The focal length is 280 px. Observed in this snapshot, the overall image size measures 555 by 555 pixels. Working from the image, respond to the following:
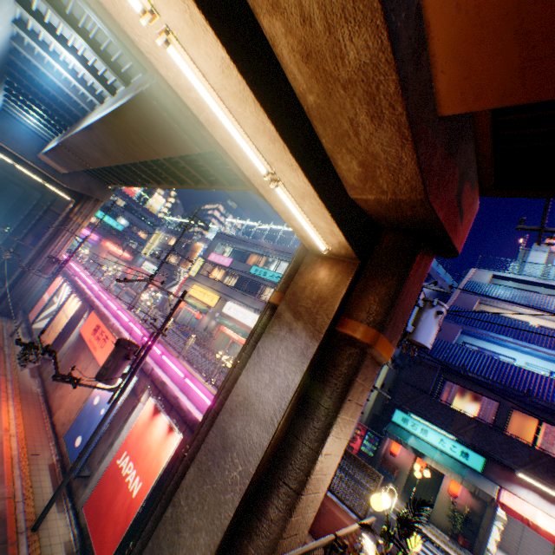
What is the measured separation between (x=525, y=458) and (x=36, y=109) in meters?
33.2

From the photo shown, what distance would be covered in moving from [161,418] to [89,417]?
512cm

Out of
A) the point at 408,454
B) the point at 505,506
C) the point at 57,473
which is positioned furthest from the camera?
the point at 408,454

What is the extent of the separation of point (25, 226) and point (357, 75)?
60366 mm

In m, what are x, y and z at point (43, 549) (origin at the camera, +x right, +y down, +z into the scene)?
(-8.05, 9.37, 9.56)

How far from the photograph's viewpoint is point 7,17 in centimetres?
920

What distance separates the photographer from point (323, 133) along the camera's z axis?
171 inches

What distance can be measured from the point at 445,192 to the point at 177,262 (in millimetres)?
46153

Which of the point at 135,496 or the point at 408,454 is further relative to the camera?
the point at 408,454

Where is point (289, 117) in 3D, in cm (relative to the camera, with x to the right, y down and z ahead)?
(17, -229, 398)

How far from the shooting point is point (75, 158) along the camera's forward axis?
1800 cm

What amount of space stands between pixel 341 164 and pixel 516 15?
2.46 metres

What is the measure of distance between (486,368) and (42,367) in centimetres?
2830

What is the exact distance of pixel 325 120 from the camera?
4.11m

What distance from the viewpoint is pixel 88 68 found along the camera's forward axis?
34.0 ft

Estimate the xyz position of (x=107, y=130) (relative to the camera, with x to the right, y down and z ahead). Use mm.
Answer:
(-6793, -5860, 11062)

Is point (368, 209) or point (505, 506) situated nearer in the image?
point (368, 209)

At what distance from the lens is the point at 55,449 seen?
547 inches

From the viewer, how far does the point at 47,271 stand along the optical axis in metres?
23.0

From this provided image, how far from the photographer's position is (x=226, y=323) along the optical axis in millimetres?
26594

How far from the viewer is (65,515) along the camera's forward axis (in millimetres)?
11086

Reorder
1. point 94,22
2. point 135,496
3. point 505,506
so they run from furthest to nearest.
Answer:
point 505,506 → point 135,496 → point 94,22

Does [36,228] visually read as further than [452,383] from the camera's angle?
Yes
